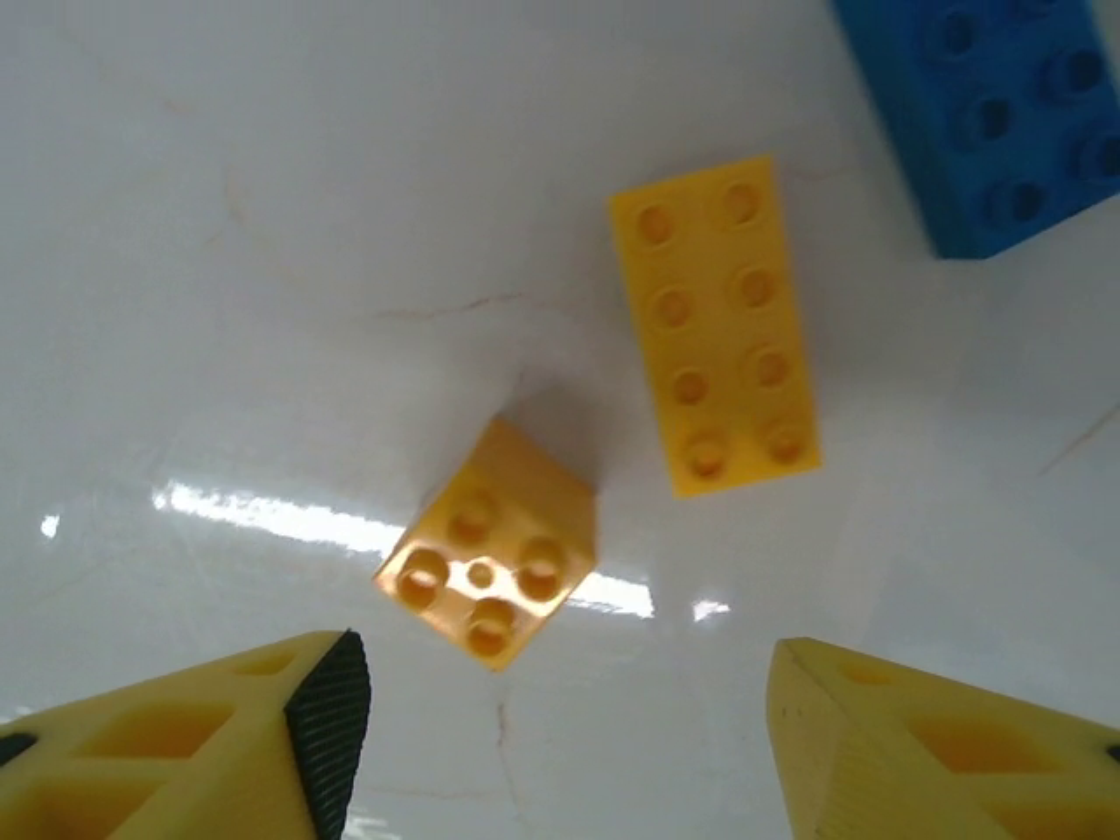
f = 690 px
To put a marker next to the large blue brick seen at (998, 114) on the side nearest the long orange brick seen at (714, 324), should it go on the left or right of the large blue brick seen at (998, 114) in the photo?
left
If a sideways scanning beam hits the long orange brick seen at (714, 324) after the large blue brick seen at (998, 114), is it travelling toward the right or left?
left
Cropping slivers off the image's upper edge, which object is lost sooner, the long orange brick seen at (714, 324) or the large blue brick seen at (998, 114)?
the large blue brick
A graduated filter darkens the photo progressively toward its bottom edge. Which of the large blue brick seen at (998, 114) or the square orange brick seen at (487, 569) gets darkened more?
the square orange brick
